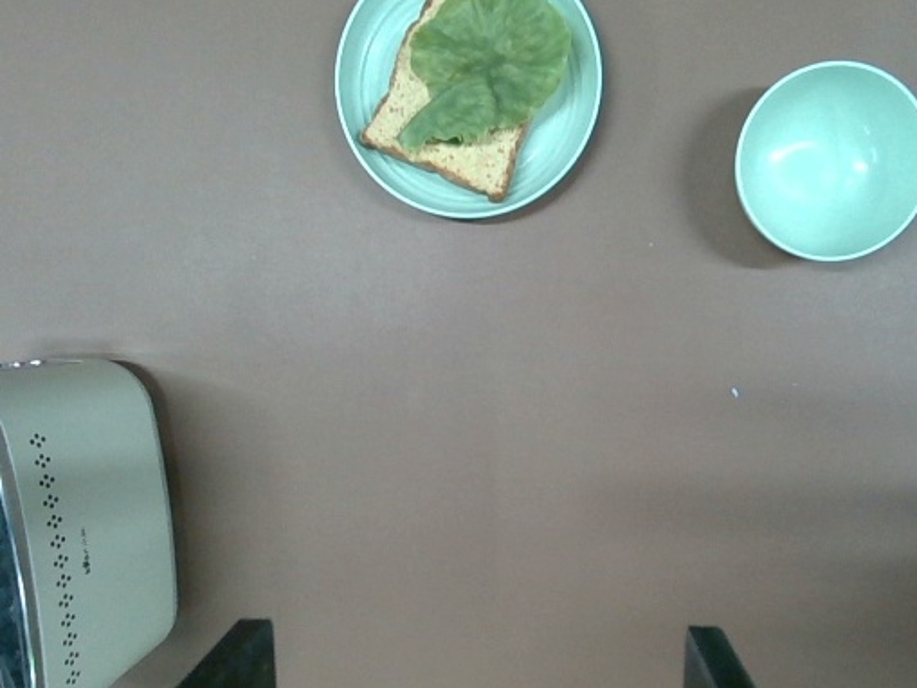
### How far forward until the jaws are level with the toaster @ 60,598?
27.1 cm

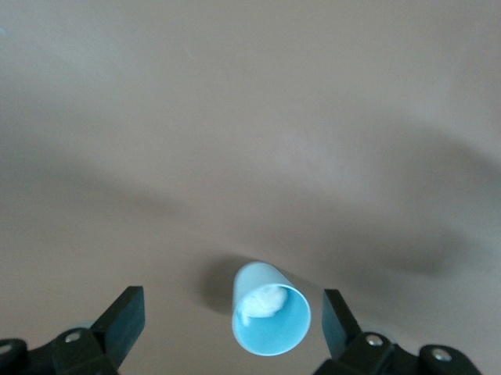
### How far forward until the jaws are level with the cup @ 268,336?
13.7 cm

